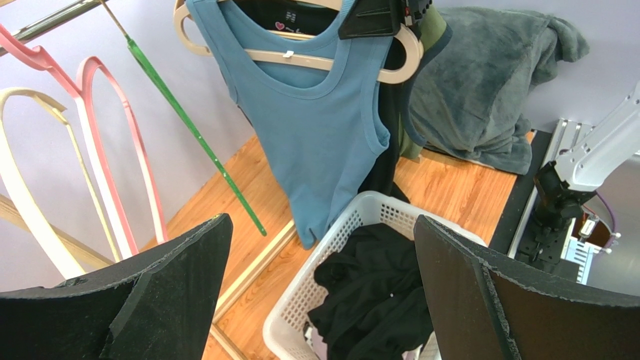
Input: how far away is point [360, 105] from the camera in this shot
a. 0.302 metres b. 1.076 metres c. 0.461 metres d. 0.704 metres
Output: c
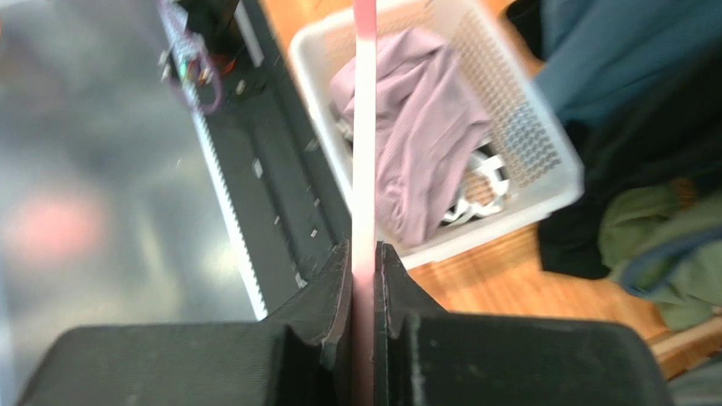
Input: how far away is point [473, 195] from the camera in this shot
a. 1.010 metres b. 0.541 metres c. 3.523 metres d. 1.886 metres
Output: b
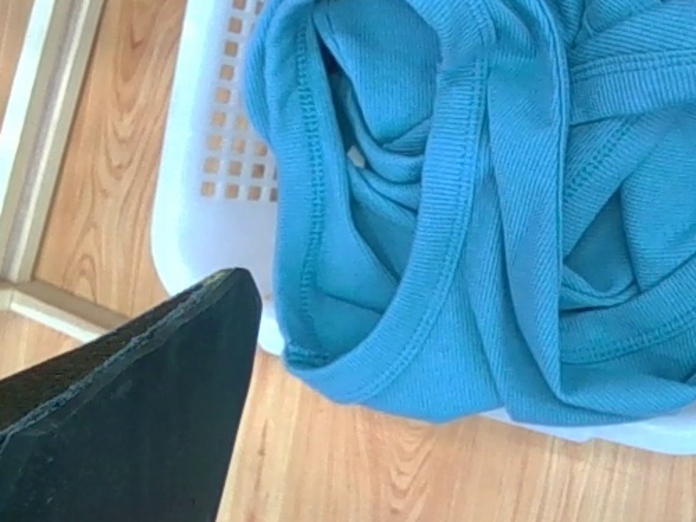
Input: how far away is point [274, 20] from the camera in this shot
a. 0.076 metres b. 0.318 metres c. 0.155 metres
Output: b
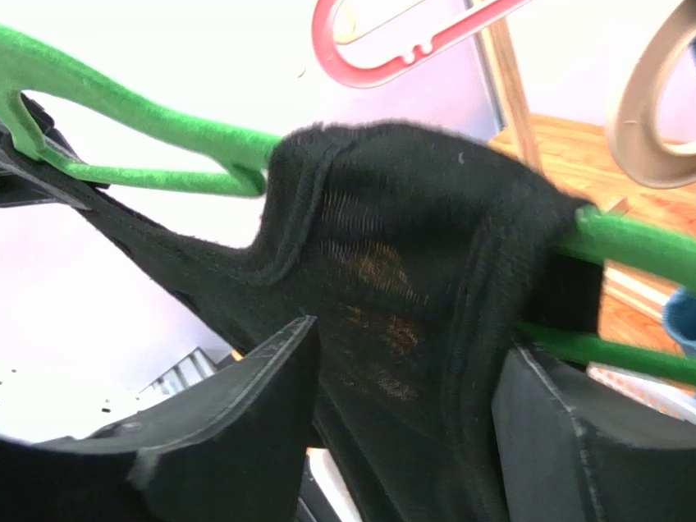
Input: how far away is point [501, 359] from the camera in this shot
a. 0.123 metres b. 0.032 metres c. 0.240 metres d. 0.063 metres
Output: a
